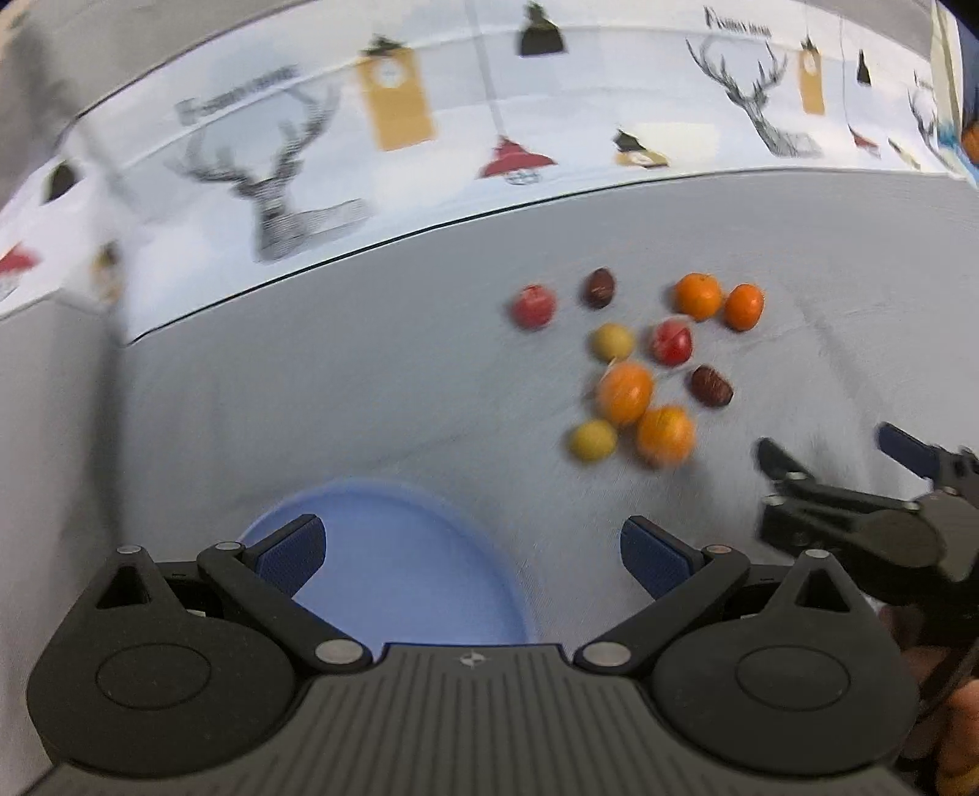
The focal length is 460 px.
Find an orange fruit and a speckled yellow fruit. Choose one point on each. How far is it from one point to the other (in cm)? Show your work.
Orange fruit: at (623, 394), depth ≈ 27.5 cm
Speckled yellow fruit: at (593, 440), depth ≈ 27.2 cm
Offset in the image plane ≈ 3.5 cm
Depth offset = 27.5 - 27.2 = 0.3 cm
Total distance = √(offset in the image plane² + depth offset²) = √(3.5² + 0.3²) = 3.5 cm
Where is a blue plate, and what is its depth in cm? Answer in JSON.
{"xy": [409, 573], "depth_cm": 25.2}
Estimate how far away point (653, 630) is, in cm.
6.4
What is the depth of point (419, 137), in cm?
41.3
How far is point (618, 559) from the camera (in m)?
0.250
